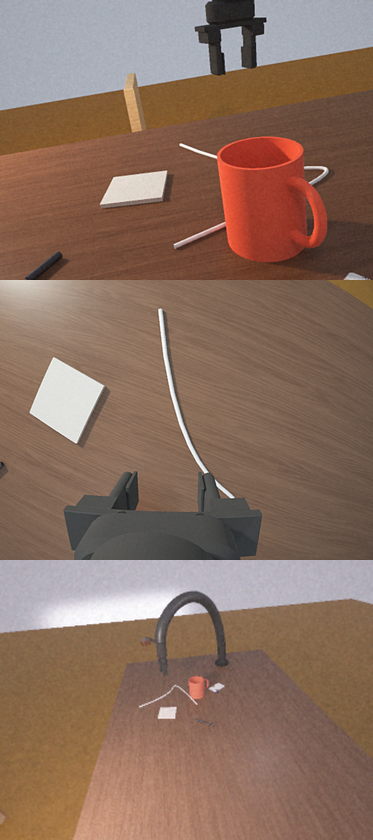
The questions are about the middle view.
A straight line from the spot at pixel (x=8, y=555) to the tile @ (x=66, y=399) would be 31.7 centimetres long.
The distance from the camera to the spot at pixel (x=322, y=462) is 31.0 centimetres.
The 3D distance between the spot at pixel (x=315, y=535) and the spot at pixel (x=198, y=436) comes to 23.4 centimetres.
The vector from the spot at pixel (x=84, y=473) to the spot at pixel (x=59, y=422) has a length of 7.4 centimetres.
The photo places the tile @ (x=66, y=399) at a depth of 30.0 centimetres.
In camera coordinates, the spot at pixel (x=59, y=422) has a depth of 30.3 centimetres.
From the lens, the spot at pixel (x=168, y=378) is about 29.7 centimetres away.
